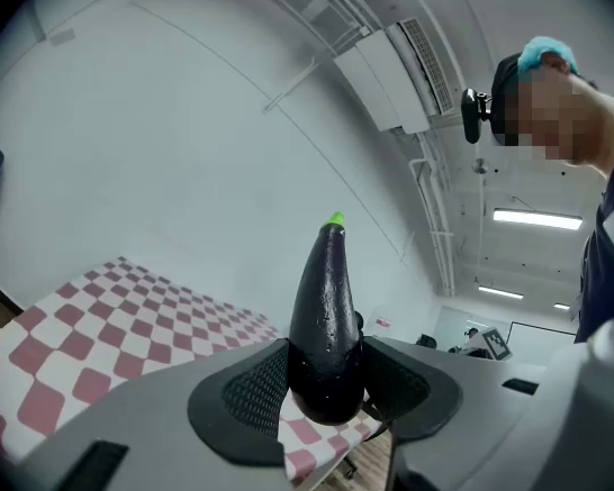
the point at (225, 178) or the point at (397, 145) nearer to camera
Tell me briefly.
Going with the point at (225, 178).
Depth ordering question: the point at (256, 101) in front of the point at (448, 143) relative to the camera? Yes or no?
yes
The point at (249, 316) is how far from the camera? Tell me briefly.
Close to 96.0 centimetres.
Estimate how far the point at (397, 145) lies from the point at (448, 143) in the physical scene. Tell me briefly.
That's roughly 60.4 centimetres.
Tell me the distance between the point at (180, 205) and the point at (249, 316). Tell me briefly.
About 70.6 centimetres apart.
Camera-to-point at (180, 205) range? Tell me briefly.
69.9 centimetres.
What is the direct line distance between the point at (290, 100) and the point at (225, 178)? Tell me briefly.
roughly 67.7 centimetres
